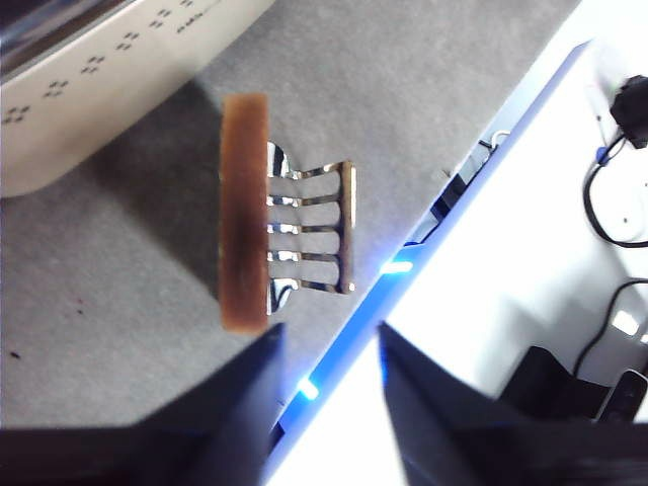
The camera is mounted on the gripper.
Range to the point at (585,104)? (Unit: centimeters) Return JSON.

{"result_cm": 44.6}

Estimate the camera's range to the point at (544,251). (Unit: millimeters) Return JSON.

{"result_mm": 421}

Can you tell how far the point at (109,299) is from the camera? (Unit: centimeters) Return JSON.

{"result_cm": 27.5}

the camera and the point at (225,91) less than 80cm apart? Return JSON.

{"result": true}

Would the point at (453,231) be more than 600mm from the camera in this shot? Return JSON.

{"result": false}

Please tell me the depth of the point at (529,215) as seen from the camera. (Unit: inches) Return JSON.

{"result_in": 16.3}

